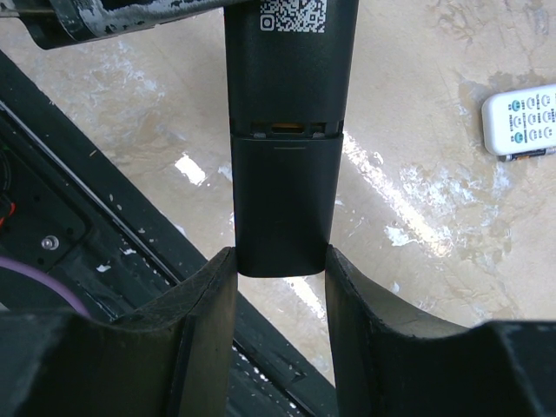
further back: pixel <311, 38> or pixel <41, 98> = Pixel <41, 98>
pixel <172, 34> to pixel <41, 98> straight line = 13 cm
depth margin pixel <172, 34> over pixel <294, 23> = 19 cm
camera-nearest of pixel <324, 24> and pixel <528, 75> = Pixel <324, 24>
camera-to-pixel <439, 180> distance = 30 cm
